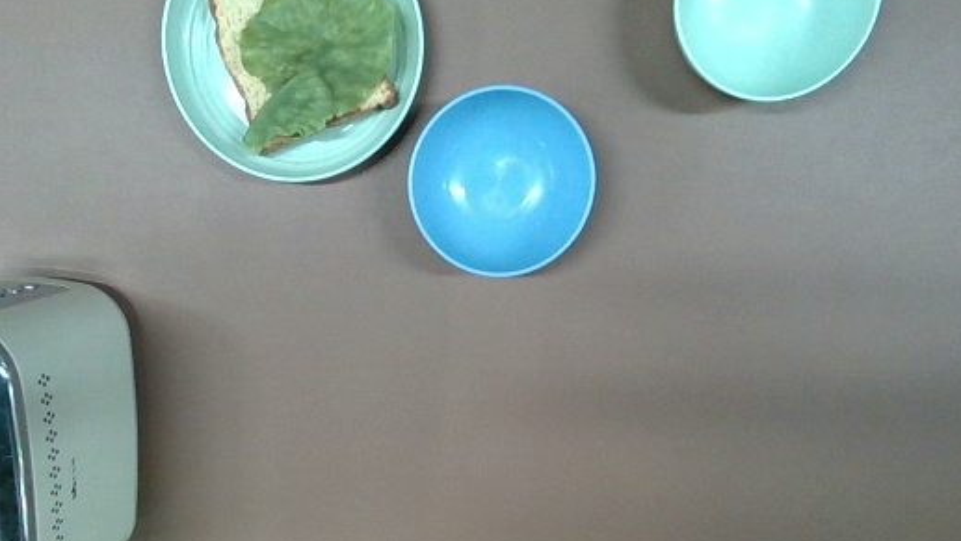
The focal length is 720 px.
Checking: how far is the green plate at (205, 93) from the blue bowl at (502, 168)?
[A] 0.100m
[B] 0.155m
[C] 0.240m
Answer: C
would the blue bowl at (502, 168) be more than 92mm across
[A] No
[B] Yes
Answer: B
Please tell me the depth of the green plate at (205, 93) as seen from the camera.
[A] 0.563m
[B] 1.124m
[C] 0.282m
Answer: A
